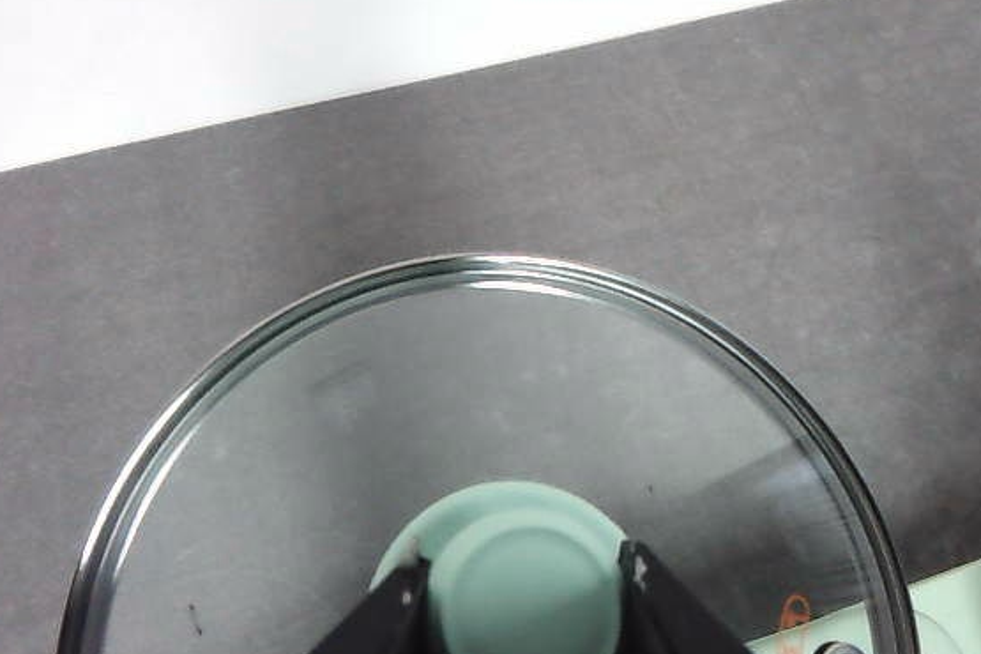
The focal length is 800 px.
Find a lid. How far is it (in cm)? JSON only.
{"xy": [248, 561], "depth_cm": 37.6}
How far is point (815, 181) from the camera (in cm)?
49.8
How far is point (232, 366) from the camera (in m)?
0.157
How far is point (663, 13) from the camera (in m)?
0.534
